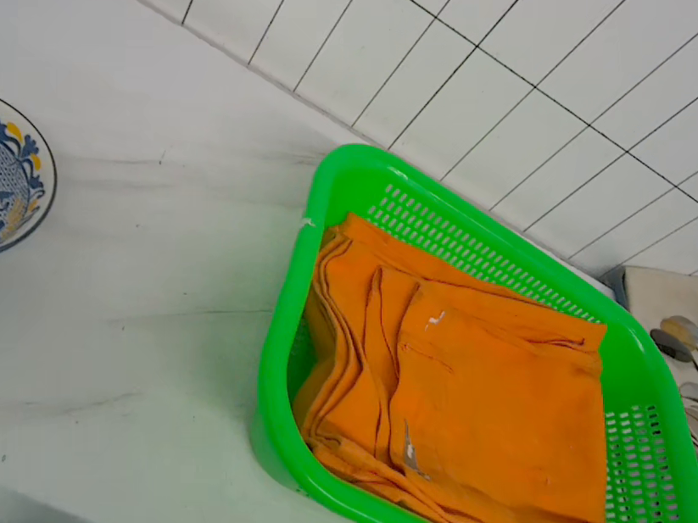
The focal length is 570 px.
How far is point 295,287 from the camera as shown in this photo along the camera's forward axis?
33.5cm

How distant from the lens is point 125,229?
1.328 ft

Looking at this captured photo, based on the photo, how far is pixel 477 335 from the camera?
20.40 inches

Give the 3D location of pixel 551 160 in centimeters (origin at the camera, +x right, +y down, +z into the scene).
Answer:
(21.8, -10.6, 65.9)

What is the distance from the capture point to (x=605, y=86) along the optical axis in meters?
0.583

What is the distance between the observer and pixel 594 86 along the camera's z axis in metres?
0.583

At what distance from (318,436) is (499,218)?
446mm

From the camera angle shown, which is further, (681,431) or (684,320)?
(684,320)

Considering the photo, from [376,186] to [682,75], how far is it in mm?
322

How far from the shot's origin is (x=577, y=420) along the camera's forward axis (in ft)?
1.707

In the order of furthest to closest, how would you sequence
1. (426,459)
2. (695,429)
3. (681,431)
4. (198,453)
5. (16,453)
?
(695,429) → (681,431) → (426,459) → (198,453) → (16,453)

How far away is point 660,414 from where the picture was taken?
1.681 ft

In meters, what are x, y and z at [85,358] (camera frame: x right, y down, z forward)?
(-0.168, 0.058, 0.346)

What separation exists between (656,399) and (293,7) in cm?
45.6

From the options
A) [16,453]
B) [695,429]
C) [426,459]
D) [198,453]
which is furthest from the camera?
[695,429]

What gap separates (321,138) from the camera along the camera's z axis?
586mm

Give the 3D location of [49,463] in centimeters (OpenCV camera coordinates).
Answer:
(-17.0, 10.6, 30.8)

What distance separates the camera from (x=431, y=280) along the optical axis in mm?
514

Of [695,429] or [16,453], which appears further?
[695,429]

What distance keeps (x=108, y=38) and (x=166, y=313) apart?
0.247m

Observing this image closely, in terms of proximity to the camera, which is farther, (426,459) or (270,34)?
(270,34)

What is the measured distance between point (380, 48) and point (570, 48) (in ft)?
0.570

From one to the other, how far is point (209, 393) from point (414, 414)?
0.491 ft
